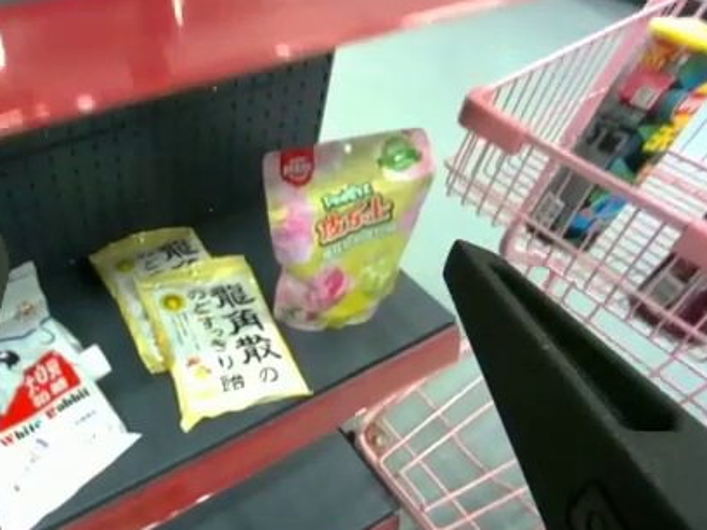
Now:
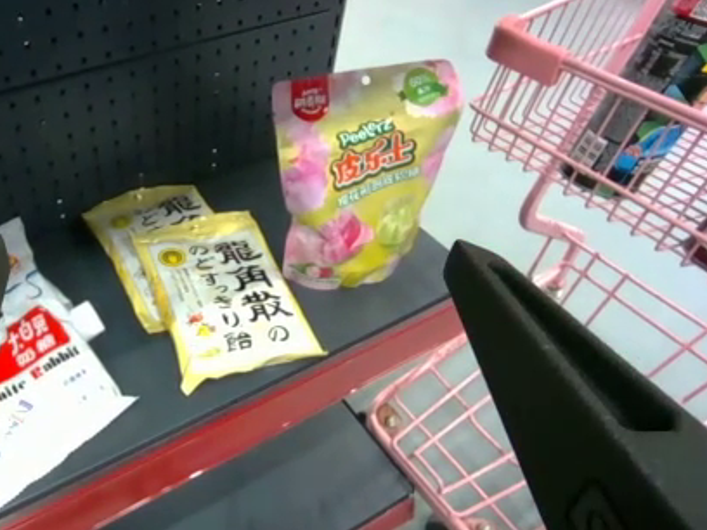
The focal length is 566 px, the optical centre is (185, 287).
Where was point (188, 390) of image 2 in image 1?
[187, 428]
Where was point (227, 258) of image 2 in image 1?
[223, 302]
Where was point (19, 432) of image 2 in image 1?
[37, 467]
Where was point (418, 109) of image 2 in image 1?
[395, 174]
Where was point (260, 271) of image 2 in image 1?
[253, 314]
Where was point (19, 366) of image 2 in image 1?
[36, 407]
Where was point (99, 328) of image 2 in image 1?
[106, 369]
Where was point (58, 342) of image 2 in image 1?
[69, 384]
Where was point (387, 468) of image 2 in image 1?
[373, 487]
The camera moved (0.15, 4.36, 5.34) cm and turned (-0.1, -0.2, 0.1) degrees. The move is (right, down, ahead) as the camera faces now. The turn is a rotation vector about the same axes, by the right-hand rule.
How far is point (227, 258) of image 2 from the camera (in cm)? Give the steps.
Match in image 1: (223, 302)
Lens distortion: small
Corrected for the turn = (223, 302) rotated by (0.1, 0.2, -0.1) degrees = (225, 301)
Disparity in y = 301 − 258 = 43 px
Pixels from centre = 301 − 287 = 14 px
Depth = (focal length × move down − pixels from centre × move ahead) / disparity = (566 × 4.36 − 14 × 5.34) / 43 = (2467.76 − 74.76) / 43 = 2393 / 43 = 55.7 cm
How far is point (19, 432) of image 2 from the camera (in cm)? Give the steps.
Match in image 1: (37, 467)
Lens distortion: small
Corrected for the turn = (37, 467) rotated by (0.1, 0.2, -0.1) degrees = (40, 466)
Disparity in y = 466 − 432 = 34 px
Pixels from centre = 466 − 287 = 179 px
Depth = (focal length × move down − pixels from centre × move ahead) / disparity = (566 × 4.36 − 179 × 5.34) / 34 = (2467.76 − 955.86) / 34 = 1511.9 / 34 = 44.5 cm
